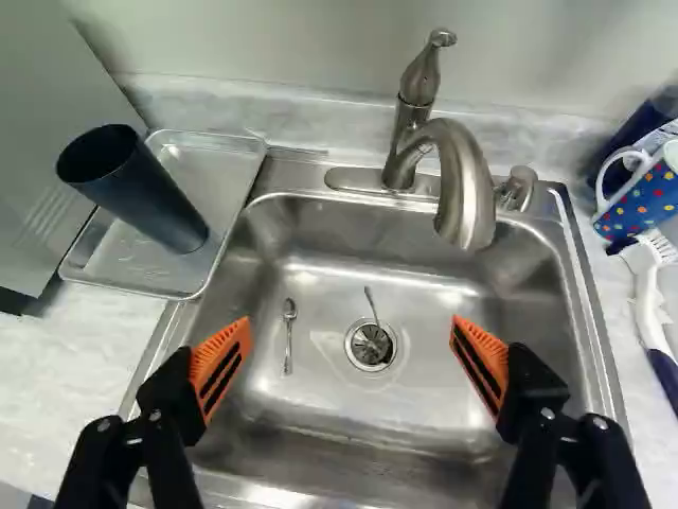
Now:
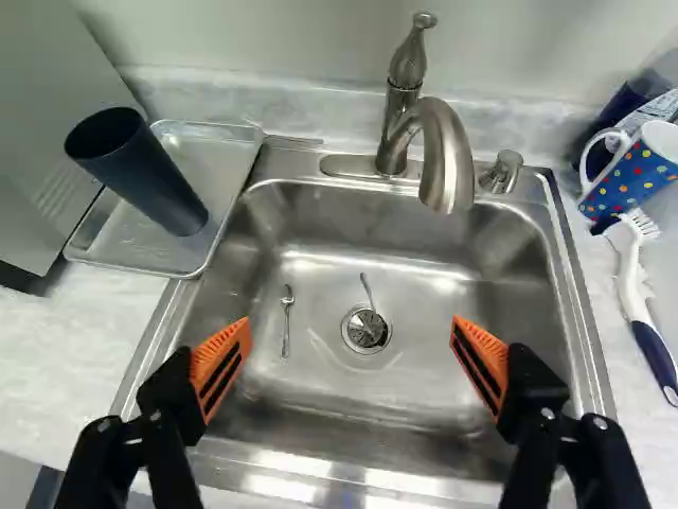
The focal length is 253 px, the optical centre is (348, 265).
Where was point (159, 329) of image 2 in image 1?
[157, 352]
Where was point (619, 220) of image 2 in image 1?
[636, 241]
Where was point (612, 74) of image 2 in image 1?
[632, 90]
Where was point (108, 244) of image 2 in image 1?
[105, 263]
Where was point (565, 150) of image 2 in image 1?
[579, 164]
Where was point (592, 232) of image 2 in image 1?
[608, 252]
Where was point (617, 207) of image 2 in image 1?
[634, 227]
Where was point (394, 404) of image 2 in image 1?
[399, 426]
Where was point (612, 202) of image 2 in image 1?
[629, 222]
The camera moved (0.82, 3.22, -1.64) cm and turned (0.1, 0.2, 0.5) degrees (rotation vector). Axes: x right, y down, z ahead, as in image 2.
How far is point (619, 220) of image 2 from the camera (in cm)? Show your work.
In image 1: (636, 241)
Lens distortion: too large to triangulate
Estimated depth ≈ 38.4 cm
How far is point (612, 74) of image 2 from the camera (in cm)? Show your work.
In image 1: (632, 90)
Lens distortion: too large to triangulate
Estimated depth ≈ 38.1 cm
